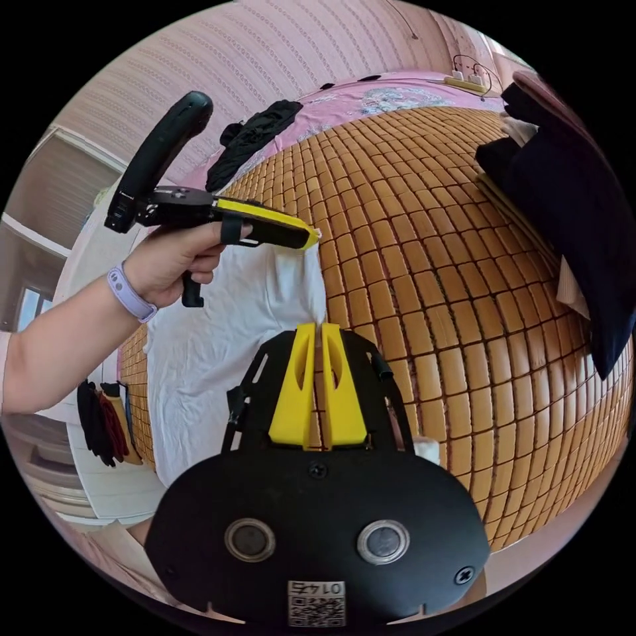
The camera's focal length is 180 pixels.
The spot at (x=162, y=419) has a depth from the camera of 284 millimetres.
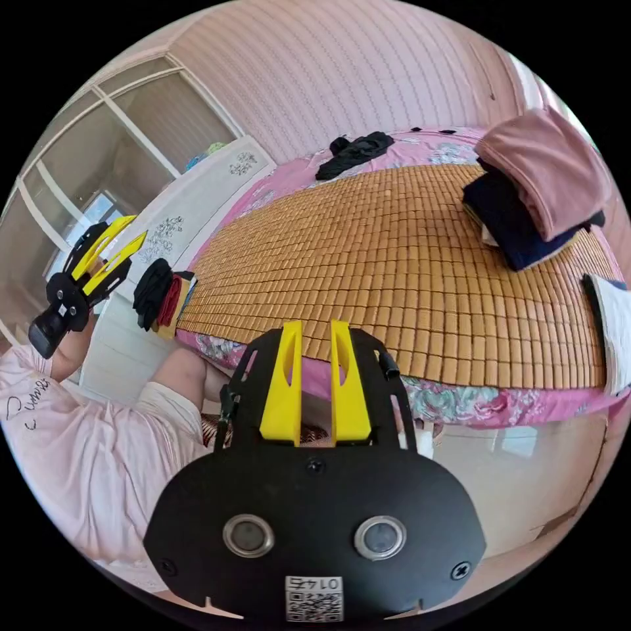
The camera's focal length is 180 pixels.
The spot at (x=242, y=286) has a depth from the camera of 556 millimetres.
